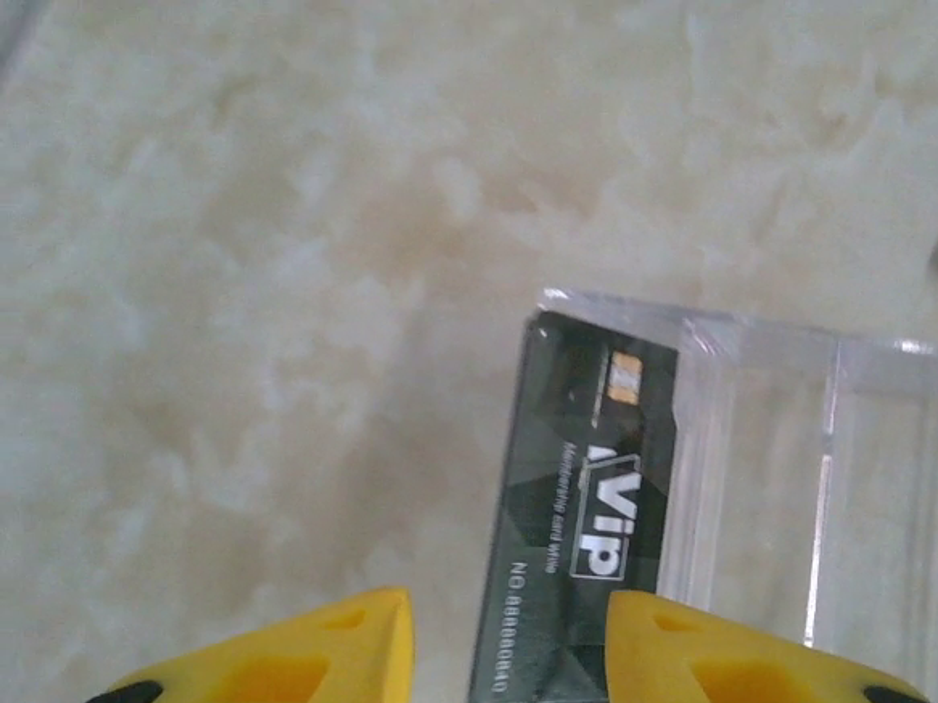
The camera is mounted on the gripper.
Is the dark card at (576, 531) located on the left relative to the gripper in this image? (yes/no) No.
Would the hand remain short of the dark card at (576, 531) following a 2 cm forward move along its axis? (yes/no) Yes.
